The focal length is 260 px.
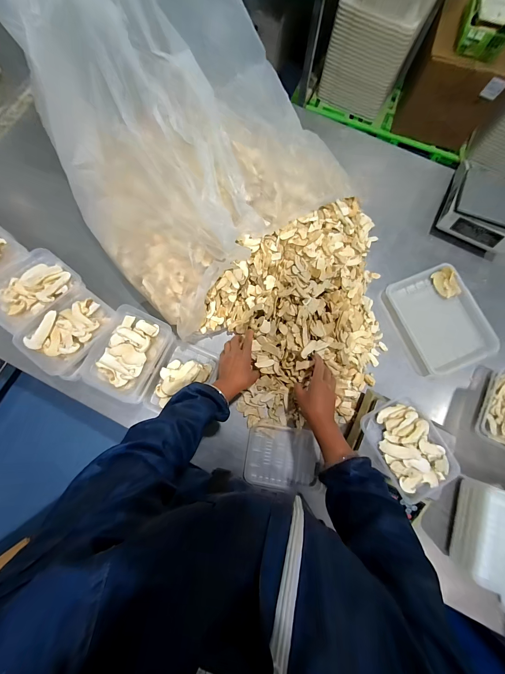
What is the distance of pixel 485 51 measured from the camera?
4.207ft

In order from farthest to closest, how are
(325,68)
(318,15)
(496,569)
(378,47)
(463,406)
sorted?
(325,68) → (378,47) → (318,15) → (463,406) → (496,569)

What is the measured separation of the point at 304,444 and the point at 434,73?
2020 millimetres

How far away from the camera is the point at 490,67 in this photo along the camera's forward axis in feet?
4.343

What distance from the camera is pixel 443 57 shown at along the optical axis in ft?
4.463

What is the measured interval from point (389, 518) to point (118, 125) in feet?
2.796

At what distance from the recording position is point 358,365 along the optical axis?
66.0 cm

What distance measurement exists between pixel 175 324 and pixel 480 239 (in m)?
0.844

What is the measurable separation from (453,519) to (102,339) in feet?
2.923

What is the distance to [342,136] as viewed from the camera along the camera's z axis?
0.843 meters

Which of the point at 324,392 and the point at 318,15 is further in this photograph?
the point at 318,15

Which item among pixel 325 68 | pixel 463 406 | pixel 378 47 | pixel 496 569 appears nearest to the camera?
pixel 496 569

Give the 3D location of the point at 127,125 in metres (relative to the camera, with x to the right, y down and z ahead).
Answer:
(-0.259, -0.439, 0.545)

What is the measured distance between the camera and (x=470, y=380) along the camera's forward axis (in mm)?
678

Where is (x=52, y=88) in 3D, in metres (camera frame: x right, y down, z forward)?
(-0.404, -0.500, 0.531)

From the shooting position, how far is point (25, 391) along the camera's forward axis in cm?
136.2

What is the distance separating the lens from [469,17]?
126.8 cm

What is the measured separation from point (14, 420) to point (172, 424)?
1.531m

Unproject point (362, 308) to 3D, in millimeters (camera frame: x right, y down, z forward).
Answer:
(285, -73, 685)

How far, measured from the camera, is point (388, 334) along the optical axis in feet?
2.337

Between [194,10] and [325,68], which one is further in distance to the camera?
[325,68]

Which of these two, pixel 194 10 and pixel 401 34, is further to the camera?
pixel 401 34

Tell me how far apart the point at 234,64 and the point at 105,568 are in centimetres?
91.6
